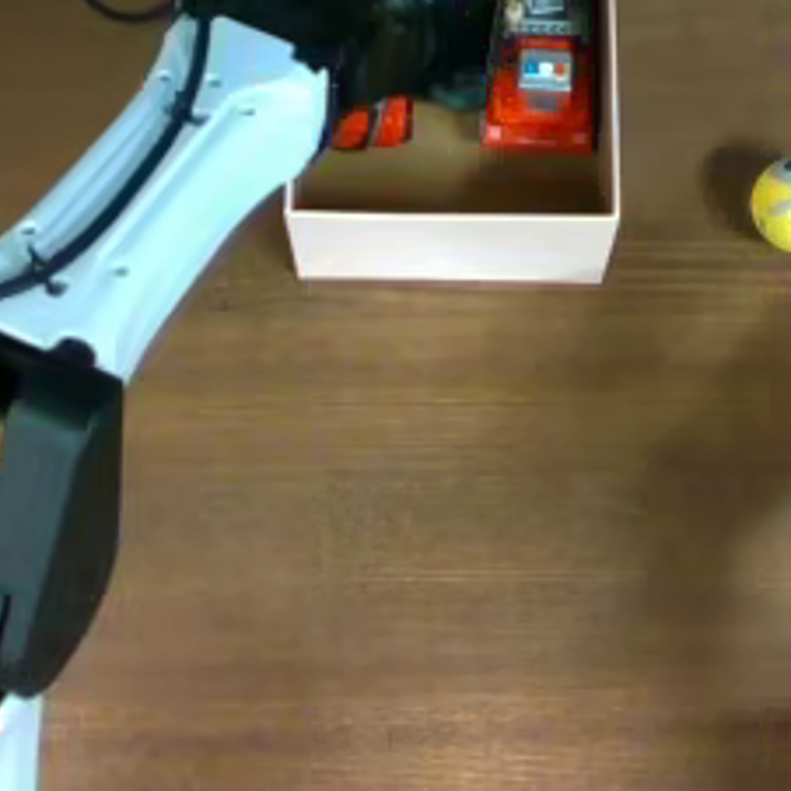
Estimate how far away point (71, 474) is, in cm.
47.5
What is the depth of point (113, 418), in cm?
48.9
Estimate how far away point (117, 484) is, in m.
0.520
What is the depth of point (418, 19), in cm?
75.4
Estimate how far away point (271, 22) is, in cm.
61.9
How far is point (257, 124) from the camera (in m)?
0.587
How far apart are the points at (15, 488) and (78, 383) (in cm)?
3.7
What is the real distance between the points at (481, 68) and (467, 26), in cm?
2.2
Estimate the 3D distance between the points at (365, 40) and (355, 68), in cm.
1.2
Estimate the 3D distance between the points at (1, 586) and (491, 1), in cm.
40.8
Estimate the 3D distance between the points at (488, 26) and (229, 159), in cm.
25.6
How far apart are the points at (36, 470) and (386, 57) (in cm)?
25.6
